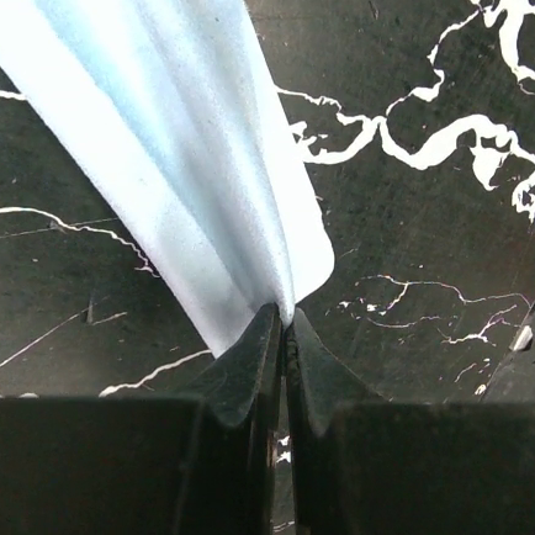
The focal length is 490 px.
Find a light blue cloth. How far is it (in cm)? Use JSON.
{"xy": [131, 51], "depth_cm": 11.2}
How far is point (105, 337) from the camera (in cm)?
14.0
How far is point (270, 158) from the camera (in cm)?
13.9
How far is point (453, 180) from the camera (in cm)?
17.7
